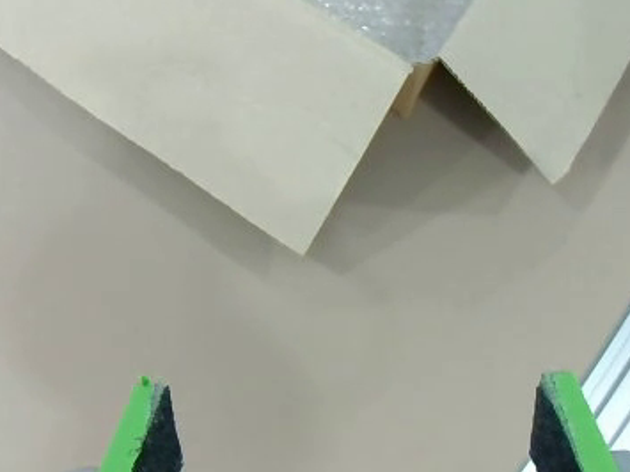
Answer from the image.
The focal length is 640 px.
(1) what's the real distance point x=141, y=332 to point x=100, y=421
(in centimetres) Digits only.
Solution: 6.9
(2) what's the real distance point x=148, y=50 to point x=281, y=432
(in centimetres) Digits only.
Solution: 24.9
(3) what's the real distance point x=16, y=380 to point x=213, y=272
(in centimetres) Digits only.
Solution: 16.5
